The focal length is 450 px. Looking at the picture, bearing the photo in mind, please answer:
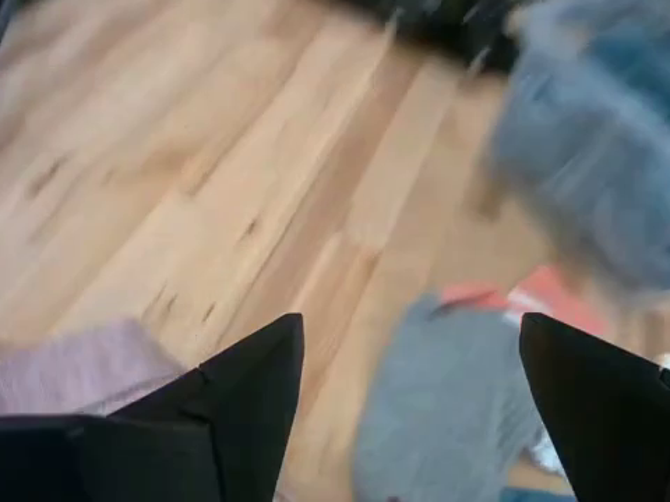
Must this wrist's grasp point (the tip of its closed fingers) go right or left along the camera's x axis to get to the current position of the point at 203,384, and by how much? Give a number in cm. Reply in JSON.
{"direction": "left", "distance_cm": 4.1}

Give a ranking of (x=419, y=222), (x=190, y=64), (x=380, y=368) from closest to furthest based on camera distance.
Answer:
(x=380, y=368) < (x=419, y=222) < (x=190, y=64)

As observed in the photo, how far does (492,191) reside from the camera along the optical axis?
426mm

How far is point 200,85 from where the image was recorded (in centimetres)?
44.0

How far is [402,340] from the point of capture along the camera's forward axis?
33.2 centimetres

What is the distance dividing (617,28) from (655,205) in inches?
6.14

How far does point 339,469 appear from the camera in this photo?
0.286 meters

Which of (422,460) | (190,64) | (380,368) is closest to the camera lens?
(422,460)

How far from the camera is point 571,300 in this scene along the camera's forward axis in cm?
37.6

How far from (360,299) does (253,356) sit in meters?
0.271

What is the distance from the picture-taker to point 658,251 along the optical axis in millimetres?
337

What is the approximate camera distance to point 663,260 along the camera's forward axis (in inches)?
13.28

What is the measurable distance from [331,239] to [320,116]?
0.141 meters

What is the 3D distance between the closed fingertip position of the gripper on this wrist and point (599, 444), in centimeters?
4.5

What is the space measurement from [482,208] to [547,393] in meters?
0.345

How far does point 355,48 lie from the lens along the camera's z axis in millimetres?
506

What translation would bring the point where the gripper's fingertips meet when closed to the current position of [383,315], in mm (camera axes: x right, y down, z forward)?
(17, 30, 237)

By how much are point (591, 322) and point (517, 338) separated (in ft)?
0.282

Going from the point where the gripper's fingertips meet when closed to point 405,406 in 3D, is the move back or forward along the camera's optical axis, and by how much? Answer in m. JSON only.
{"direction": "forward", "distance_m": 0.198}

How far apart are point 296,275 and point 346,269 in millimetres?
40

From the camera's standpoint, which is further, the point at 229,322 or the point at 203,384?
the point at 229,322

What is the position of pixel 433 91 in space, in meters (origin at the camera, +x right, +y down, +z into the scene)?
(0.108, -0.175, 0.489)

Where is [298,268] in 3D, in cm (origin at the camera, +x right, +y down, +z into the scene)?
(-2.8, 1.4, 35.6)

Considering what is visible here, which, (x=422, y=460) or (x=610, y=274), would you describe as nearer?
(x=422, y=460)

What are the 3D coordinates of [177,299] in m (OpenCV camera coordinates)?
(-0.110, 0.034, 0.329)

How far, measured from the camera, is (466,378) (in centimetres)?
31.3
